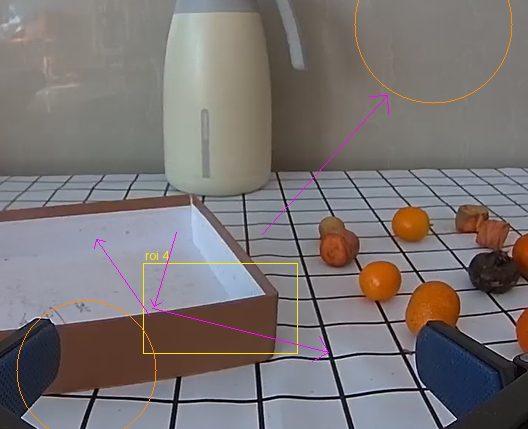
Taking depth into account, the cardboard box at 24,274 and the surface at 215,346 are 21 cm apart.
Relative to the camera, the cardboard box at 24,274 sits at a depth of 42 cm.
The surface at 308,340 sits 35 cm from the camera.
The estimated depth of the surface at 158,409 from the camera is 28 cm.
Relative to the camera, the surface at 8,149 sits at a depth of 74 cm.
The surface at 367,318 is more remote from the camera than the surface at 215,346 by 7 cm.
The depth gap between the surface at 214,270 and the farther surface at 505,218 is 13 cm.
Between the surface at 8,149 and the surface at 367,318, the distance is 61 cm.
